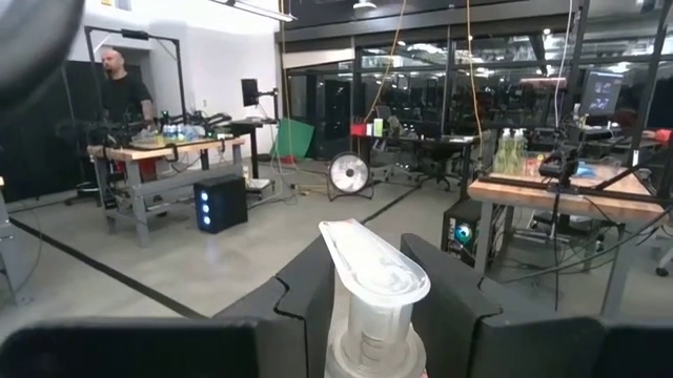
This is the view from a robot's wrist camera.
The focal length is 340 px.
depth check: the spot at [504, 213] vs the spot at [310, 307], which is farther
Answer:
The spot at [504, 213]
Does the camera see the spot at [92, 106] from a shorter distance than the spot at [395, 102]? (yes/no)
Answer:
Yes
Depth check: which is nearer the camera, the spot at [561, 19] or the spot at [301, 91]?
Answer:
The spot at [561, 19]
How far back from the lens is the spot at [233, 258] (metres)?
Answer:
Approximately 2.78 m
